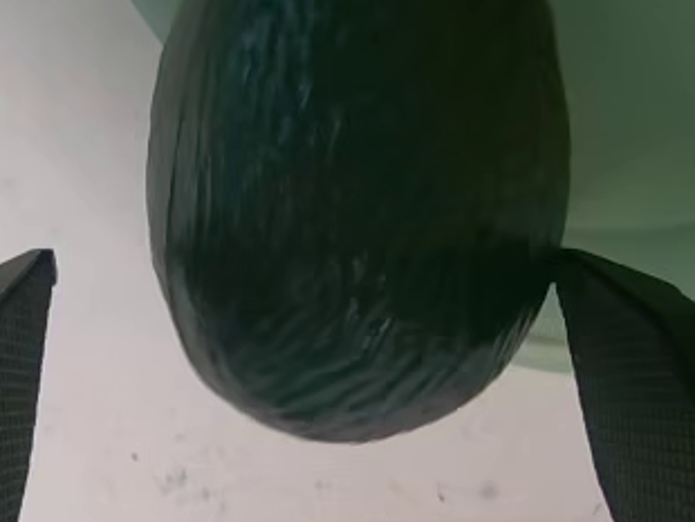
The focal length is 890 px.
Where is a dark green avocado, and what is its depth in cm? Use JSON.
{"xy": [359, 151], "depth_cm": 10.1}
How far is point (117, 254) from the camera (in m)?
0.170
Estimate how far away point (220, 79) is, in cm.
10.5
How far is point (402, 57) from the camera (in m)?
0.100
